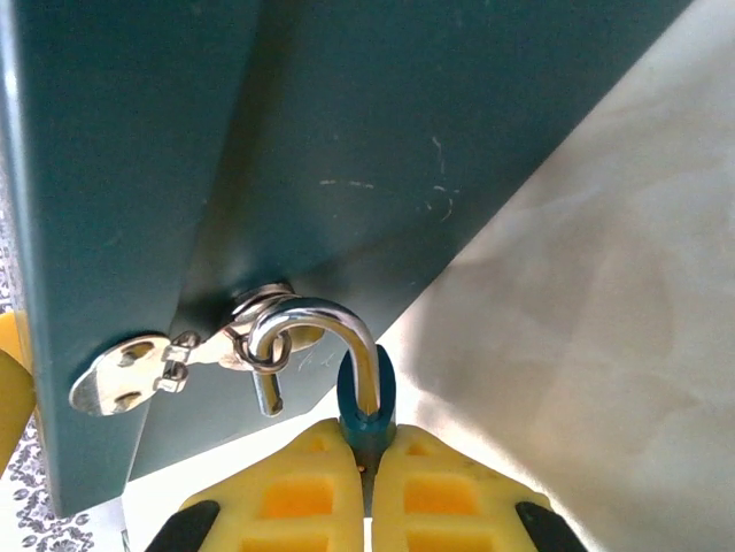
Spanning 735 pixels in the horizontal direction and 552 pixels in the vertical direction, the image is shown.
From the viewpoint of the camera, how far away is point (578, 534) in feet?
0.276

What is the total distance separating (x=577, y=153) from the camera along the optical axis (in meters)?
0.075

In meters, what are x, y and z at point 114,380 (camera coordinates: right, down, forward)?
(-0.037, 0.014, 0.065)

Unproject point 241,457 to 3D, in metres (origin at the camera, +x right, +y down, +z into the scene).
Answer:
(-0.060, 0.084, 0.216)

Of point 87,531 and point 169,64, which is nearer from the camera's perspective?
point 169,64

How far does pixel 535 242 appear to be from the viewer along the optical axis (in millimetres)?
83

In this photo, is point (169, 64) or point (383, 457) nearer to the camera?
point (169, 64)

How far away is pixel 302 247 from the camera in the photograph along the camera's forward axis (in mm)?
68

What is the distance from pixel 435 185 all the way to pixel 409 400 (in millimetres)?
64

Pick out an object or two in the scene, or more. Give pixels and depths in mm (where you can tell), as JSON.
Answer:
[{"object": "small wire ring", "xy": [267, 354]}, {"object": "box", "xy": [345, 138], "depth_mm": 53}, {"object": "padlock", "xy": [370, 408], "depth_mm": 81}, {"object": "shiny oval hasp plate", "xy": [115, 380], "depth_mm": 65}]

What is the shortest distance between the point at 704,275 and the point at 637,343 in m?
0.014

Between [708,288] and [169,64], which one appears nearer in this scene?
[169,64]

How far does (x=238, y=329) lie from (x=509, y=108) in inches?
2.05

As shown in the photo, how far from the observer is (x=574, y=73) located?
0.062 meters

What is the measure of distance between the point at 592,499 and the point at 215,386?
0.077 metres

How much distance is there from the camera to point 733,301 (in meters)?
0.061

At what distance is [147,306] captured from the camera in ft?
0.198

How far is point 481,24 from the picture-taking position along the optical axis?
0.048 m
